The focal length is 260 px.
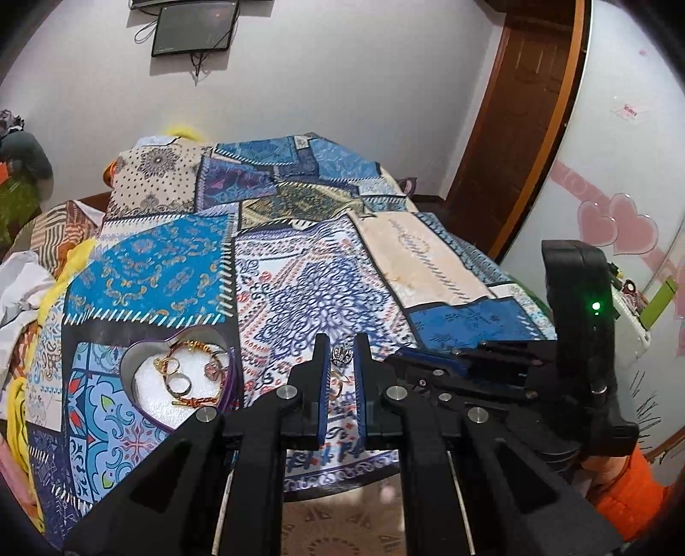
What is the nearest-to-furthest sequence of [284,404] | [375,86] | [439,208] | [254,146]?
[284,404]
[254,146]
[375,86]
[439,208]

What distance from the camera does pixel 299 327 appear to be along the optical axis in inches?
8.43

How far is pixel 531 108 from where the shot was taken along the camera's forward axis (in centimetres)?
118.5

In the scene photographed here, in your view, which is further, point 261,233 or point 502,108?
point 502,108

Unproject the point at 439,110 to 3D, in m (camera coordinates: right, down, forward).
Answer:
(0.729, -1.255, 1.611)

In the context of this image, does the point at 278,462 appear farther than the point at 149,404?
No

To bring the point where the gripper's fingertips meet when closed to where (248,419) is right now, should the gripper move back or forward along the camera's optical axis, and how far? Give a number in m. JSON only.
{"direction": "back", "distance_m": 0.066}

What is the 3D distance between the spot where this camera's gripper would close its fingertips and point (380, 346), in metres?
0.09

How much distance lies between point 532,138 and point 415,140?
2.912 feet

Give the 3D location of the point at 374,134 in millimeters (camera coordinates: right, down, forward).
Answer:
(210, -952, 1580)

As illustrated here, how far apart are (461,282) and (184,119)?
1447 mm

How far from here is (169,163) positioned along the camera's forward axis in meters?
0.46

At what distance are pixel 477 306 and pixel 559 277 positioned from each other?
0.730ft

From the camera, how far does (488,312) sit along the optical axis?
268 mm

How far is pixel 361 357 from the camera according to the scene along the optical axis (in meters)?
0.10

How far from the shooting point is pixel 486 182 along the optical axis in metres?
1.72

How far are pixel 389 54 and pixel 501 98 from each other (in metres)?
0.95

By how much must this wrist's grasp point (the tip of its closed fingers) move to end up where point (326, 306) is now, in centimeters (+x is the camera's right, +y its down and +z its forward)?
(-1.5, -0.8, 10.0)

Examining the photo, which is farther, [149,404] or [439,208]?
[439,208]

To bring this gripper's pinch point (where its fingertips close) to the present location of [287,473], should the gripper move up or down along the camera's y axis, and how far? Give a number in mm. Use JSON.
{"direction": "down", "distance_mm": 78}

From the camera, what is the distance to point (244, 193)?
572 mm

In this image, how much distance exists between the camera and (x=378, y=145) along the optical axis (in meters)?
1.65

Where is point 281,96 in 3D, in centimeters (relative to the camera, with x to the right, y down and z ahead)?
(-33.6, -98.0, 116.4)

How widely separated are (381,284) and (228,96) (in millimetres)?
1365

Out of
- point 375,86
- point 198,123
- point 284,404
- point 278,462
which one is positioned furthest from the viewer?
point 375,86

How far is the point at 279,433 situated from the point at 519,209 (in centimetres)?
137.2

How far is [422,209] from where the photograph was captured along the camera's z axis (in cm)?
214.6
